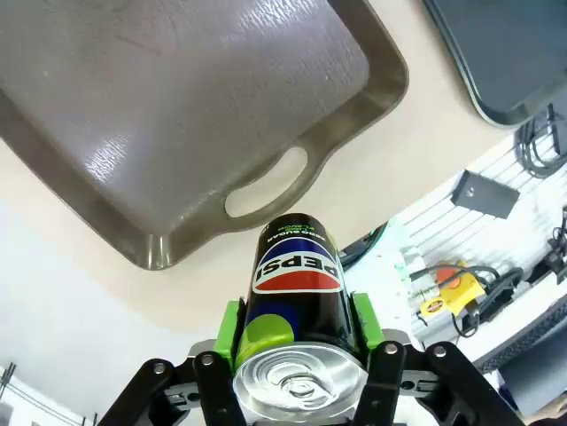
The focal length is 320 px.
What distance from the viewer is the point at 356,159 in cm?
27.1

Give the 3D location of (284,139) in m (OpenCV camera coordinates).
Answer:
(0.001, -0.063, 0.254)

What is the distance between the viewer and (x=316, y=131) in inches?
9.69

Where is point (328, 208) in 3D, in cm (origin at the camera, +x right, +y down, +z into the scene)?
(4.2, -0.9, 29.6)

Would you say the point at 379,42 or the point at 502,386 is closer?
the point at 379,42

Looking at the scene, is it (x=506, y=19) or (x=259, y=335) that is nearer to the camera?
(x=259, y=335)

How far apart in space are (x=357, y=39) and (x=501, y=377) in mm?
1046

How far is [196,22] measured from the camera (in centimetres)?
19.5

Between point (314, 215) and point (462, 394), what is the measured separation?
0.23 m

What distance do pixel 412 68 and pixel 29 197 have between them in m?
0.38

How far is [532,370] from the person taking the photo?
2.240 ft

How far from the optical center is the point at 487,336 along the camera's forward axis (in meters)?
0.65

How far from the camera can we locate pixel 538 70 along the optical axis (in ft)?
0.74

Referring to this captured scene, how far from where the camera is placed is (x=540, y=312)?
0.65 metres

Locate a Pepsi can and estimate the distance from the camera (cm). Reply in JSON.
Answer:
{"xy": [297, 266], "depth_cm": 13.6}

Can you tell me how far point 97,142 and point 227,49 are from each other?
5.25 inches

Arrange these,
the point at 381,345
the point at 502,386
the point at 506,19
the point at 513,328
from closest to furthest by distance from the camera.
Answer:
the point at 381,345, the point at 506,19, the point at 513,328, the point at 502,386

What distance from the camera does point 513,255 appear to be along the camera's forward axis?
0.59 m
